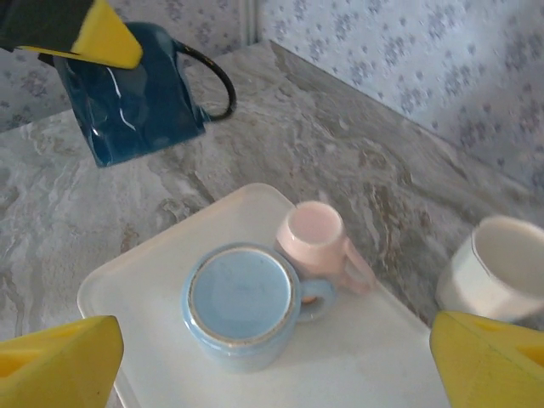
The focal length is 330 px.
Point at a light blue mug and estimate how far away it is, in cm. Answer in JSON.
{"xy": [242, 297], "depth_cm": 27.9}
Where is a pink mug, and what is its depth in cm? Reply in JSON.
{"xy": [310, 229], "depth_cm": 30.3}
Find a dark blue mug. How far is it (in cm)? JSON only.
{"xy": [136, 93], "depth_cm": 22.0}
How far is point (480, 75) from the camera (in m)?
0.47
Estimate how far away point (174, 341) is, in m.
0.34
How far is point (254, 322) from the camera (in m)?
0.27
